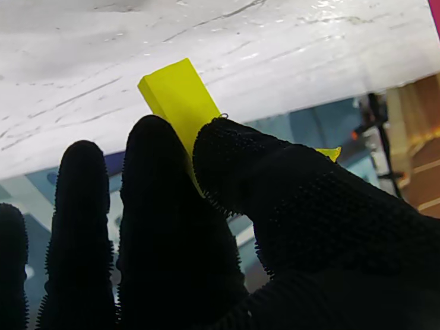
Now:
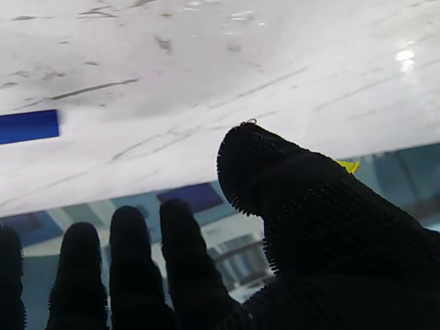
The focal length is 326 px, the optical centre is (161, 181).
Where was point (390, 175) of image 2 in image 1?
[303, 129]
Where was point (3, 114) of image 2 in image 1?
out of view
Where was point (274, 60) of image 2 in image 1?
[66, 78]
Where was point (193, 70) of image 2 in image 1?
out of view
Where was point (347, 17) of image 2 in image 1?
[121, 41]
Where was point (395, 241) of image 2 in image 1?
on the gripper
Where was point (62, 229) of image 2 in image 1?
out of view
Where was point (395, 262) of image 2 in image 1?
on the gripper
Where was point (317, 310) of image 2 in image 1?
on the gripper
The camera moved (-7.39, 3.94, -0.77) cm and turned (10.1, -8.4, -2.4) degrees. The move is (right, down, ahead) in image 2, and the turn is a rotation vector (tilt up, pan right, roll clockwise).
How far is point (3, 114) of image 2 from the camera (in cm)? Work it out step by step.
In image 1: out of view, so can't triangulate
Depth by eye ~ 15.0 cm
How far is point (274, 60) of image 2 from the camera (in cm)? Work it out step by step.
In image 1: (66, 78)
Lens distortion: small
With the camera's turn undone = (66, 78) rotated by (-10.1, 8.4, 2.4) degrees = (122, 138)
Shift in x = 122 - 274 = -152 px
Pixels from centre = 122 - 161 = -39 px
Depth = (focal length * move right - pixels from centre * move ahead) / shift = (326 * (-7.39) - (-39) * (-0.77)) / (-152) = (-2409.14 - 30.03) / (-152) = -2439.17 / (-152) = 16.0 cm
